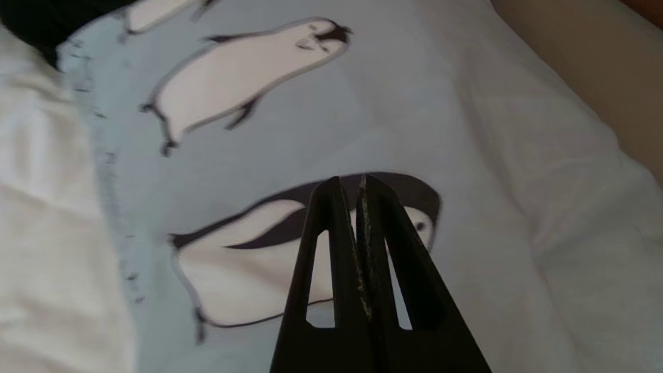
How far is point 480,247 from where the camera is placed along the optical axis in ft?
0.562

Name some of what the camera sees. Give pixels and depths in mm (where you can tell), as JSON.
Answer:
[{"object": "penguin pillow", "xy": [405, 115], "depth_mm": 222}, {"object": "beige band", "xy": [634, 100]}]

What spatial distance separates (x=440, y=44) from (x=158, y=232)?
0.602 ft

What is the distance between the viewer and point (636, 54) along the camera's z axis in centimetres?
38.2

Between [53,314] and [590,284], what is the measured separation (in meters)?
0.341

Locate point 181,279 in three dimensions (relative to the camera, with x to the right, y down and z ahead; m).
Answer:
(-0.072, 0.044, 0.216)

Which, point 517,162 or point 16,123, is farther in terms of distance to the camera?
point 16,123

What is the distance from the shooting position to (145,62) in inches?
12.49

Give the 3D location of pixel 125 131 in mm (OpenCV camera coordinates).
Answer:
(-139, -37, 308)

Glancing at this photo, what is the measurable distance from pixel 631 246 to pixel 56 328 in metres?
0.355

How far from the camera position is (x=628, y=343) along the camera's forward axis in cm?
17.0

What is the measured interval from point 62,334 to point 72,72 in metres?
0.228

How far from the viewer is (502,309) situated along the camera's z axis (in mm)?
159

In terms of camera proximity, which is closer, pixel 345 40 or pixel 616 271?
pixel 616 271

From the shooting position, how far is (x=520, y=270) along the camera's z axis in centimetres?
16.7

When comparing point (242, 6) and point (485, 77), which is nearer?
point (485, 77)

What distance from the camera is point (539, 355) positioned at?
15.5cm

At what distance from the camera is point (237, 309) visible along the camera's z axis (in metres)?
0.195
